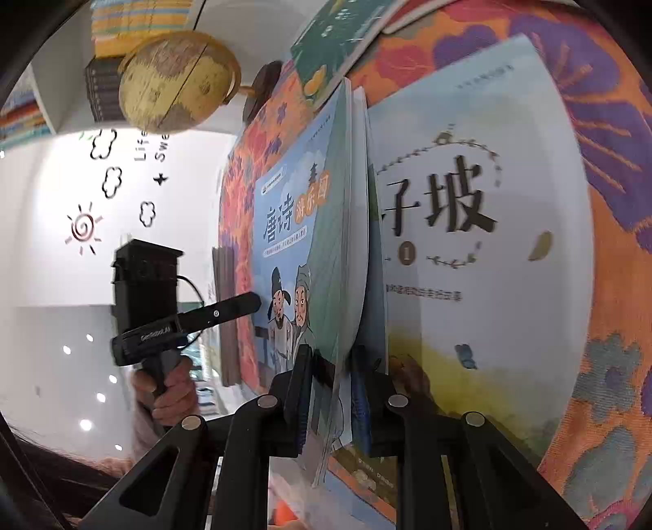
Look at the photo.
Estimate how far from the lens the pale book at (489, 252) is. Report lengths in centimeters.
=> 7.3 cm
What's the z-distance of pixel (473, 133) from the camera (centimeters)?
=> 7.0 cm
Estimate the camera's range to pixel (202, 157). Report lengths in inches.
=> 58.4 in
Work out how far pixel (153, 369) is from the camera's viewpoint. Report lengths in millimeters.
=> 202 mm
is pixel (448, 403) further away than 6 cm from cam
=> yep
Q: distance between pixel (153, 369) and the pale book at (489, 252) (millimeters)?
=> 284 mm
